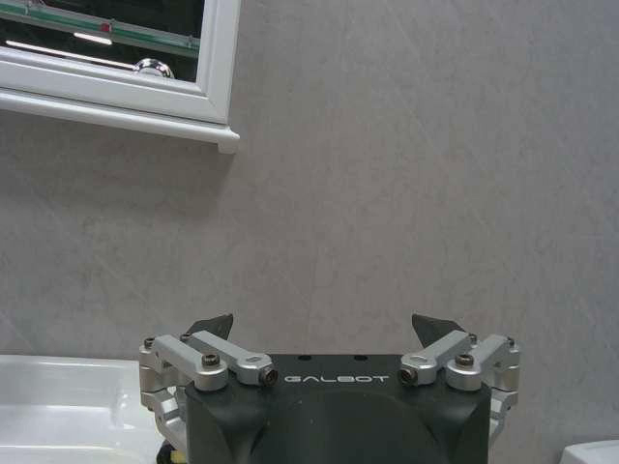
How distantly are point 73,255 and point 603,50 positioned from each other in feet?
3.19

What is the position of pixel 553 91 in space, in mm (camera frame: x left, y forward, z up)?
(-448, 668, 258)

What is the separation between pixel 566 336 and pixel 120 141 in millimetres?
890

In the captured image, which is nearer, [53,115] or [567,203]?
[53,115]

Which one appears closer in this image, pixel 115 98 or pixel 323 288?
pixel 115 98

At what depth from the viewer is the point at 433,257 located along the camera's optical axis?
689 mm

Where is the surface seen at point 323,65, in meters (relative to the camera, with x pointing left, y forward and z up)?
(-0.032, 0.609, 0.276)

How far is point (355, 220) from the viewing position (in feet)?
2.17

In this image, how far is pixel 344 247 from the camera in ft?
2.19

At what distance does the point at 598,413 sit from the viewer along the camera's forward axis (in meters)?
0.76

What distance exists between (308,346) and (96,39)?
0.58 m

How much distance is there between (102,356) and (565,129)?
0.90 m

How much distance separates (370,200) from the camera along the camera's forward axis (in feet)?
2.16

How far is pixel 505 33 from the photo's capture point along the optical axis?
2.104 feet

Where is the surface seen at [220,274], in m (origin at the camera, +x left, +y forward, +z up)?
(0.141, 0.635, -0.066)

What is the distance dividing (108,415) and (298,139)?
522 millimetres

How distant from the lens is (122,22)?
0.51 m

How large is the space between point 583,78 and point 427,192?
1.158ft

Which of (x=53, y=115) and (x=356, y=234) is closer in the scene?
(x=53, y=115)

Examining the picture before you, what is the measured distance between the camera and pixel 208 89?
499 mm

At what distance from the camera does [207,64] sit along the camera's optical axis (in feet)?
1.65
